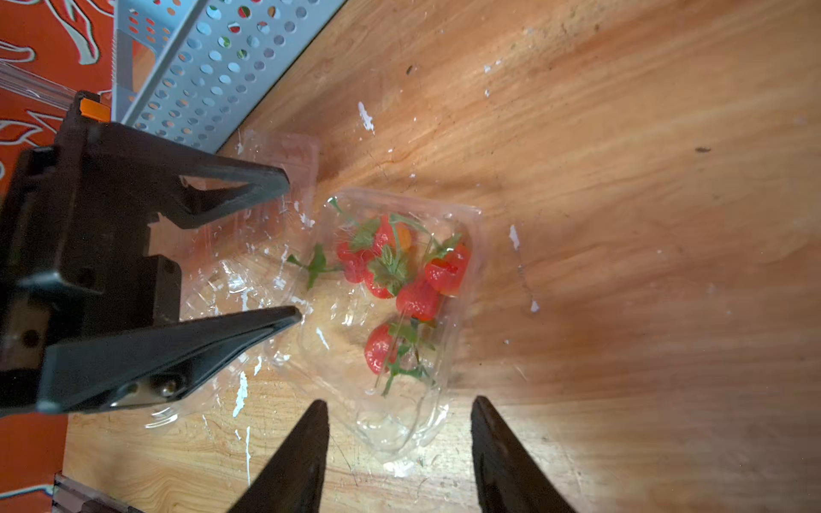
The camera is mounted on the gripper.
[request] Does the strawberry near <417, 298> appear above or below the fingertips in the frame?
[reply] above
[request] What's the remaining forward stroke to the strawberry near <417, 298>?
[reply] 6.8cm
